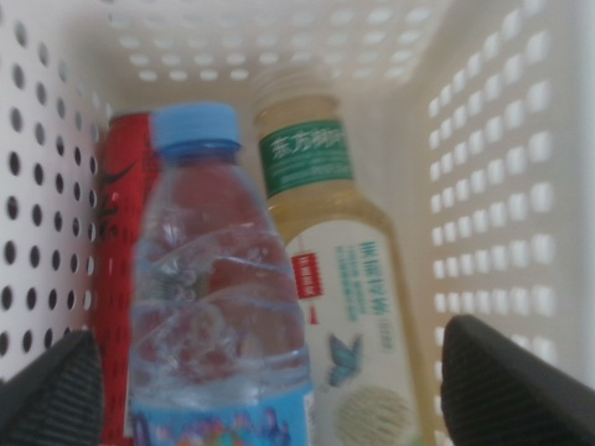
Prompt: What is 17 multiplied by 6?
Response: 102

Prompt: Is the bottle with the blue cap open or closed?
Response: closed

Prompt: Give me the direct distance from the point at [153, 180] to the white perforated dustbin at [482, 186]. [cm]
Response: 14 cm

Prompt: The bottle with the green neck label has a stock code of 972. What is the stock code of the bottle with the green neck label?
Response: 972

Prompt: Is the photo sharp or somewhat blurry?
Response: somewhat blurry

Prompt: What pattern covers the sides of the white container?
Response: rows of small round holes

